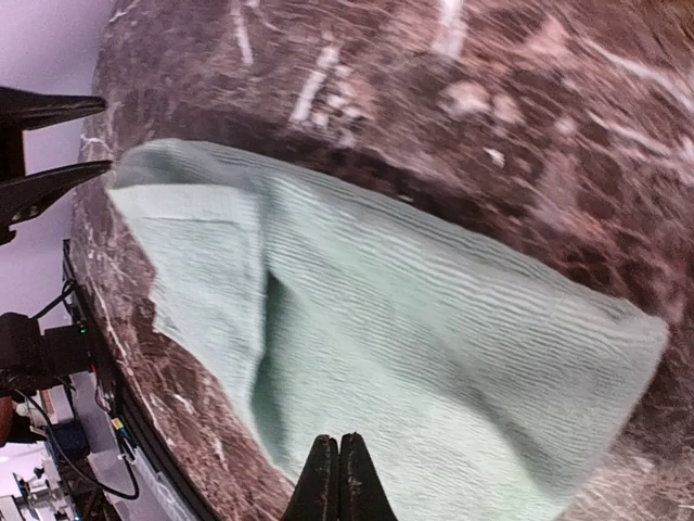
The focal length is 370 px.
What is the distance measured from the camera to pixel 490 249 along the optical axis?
10.2 cm

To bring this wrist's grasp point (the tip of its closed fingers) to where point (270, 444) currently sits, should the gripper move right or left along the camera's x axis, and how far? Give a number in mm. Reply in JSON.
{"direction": "left", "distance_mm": 32}

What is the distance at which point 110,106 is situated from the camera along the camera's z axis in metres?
0.326

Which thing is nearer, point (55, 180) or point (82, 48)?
point (55, 180)

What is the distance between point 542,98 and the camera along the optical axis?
0.314ft

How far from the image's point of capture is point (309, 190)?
0.402ft

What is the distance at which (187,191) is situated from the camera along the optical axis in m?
0.134

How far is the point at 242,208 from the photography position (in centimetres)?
12.9

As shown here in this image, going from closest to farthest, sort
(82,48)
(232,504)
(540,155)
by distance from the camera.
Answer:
(540,155) → (232,504) → (82,48)

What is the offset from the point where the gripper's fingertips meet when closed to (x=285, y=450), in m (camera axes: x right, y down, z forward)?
(-0.024, 0.035, 0.062)

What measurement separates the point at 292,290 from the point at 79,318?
0.448m

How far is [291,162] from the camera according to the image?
6.39 inches

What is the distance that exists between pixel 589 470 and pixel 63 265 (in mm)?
704

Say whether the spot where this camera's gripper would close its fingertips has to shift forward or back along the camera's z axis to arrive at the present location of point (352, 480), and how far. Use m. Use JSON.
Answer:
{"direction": "back", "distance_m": 0.024}

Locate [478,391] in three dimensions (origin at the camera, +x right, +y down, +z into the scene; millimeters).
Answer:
(42, 38, 100)

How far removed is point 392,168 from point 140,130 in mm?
242

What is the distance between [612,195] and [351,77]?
106mm

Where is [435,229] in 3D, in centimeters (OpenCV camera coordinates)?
(3.0, -1.0, 10.9)

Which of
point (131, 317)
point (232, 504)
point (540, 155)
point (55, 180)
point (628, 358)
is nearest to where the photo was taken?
point (628, 358)

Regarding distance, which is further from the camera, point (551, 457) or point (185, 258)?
point (185, 258)

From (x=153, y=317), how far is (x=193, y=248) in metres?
0.167

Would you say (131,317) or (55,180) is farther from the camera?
(131,317)

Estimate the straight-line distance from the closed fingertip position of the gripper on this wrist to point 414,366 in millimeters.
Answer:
36

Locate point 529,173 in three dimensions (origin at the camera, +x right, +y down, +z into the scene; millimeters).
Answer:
(59, -27, 102)

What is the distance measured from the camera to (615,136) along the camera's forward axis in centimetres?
8.3

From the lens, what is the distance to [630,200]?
83 mm
